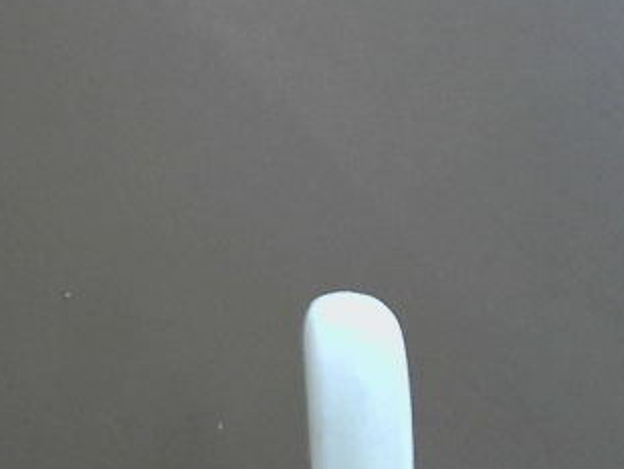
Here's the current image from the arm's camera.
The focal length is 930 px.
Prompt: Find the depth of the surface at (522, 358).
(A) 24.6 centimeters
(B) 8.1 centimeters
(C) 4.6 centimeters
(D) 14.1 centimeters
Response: (A) 24.6 centimeters

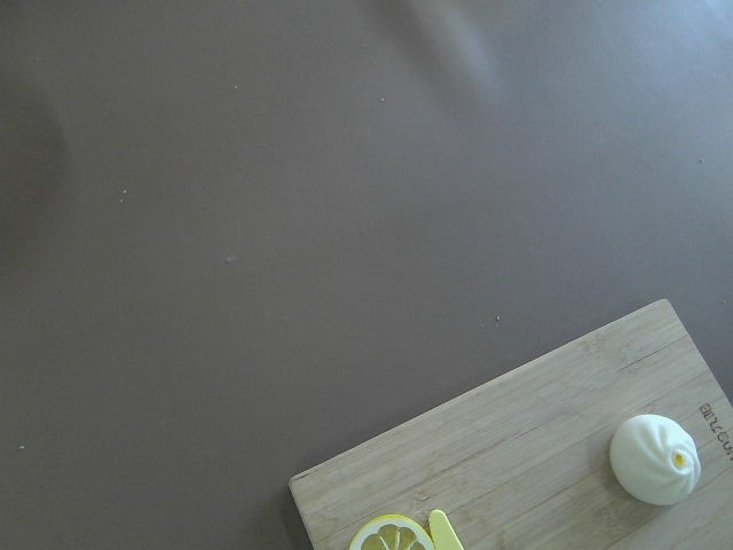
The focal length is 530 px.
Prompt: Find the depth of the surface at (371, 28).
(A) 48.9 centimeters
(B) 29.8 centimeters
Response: (A) 48.9 centimeters

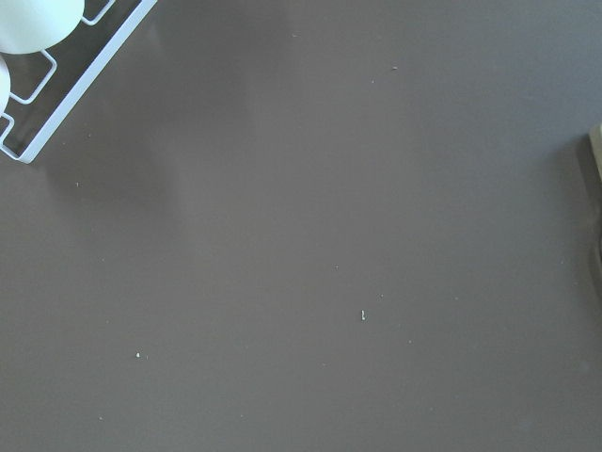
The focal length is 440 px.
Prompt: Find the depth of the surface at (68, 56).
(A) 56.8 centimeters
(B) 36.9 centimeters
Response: (B) 36.9 centimeters

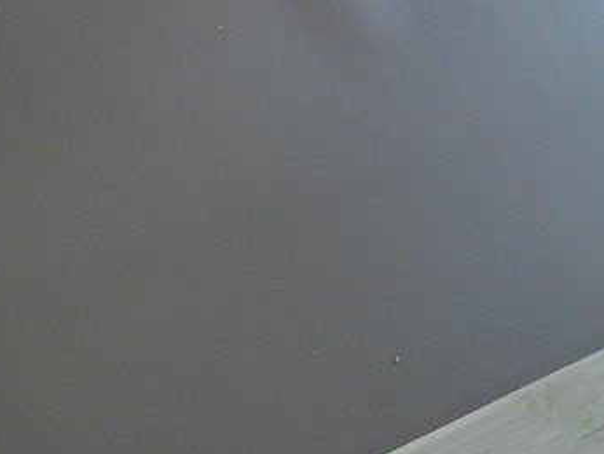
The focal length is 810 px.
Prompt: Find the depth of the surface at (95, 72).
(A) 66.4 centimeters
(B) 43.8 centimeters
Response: (B) 43.8 centimeters

